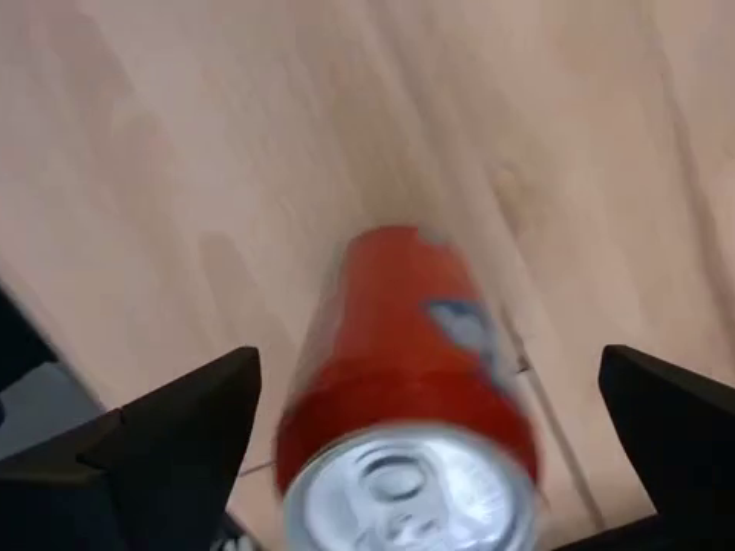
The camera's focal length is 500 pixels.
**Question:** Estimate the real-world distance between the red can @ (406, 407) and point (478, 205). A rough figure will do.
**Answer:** As the crow flies, the red can @ (406, 407) to point (478, 205) is 168 mm.

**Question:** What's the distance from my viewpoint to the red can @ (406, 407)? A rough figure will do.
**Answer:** The red can @ (406, 407) has a depth from the camera of 91 mm.

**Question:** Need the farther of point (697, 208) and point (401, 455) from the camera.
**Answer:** Measured from the camera, the farther of point (697, 208) and point (401, 455) is point (697, 208).

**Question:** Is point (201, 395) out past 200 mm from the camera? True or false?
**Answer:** false

